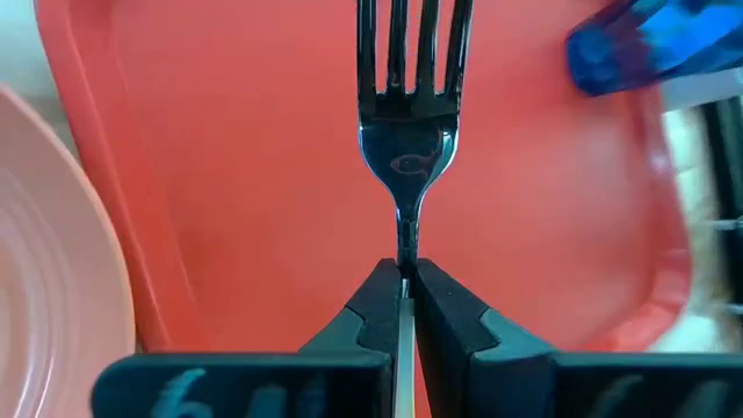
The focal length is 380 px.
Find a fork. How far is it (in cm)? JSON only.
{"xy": [409, 120], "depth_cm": 9.5}
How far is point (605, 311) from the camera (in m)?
0.34
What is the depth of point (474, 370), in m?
0.06
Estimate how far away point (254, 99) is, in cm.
19.3
